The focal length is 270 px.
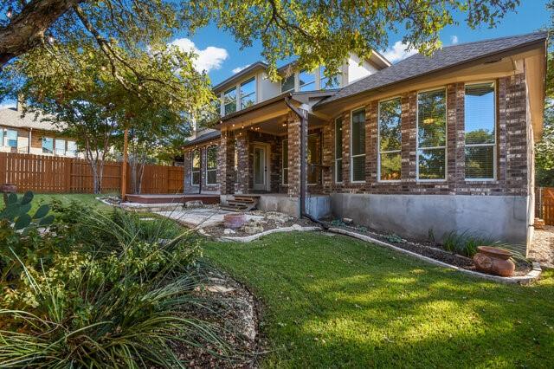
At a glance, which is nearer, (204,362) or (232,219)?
(204,362)

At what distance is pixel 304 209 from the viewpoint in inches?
313

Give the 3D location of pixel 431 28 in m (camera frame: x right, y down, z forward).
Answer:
(2.57, -2.60, 4.52)

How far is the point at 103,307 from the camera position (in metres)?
1.93

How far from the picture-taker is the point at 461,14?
442 cm

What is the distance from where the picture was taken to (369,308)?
295 cm

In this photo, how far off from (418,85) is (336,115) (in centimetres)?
288

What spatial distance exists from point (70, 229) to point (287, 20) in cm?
541

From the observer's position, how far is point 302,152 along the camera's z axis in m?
8.09

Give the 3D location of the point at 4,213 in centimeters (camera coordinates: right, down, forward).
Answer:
(-225, 24, 224)

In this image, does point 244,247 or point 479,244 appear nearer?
point 244,247

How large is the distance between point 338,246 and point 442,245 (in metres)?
2.74

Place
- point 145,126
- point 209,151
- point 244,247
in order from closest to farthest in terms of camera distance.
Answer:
1. point 244,247
2. point 145,126
3. point 209,151

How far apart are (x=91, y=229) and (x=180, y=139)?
14.4m

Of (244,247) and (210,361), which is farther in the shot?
(244,247)

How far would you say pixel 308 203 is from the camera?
825 cm

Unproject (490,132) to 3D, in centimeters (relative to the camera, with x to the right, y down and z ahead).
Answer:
(484, -119, 616)

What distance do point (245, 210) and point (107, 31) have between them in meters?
6.00

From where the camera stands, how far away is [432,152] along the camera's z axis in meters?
6.75

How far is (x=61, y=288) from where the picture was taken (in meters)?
1.83

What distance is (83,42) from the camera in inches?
215

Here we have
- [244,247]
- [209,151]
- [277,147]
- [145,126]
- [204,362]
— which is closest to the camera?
[204,362]

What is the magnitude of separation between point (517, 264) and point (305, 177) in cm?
505
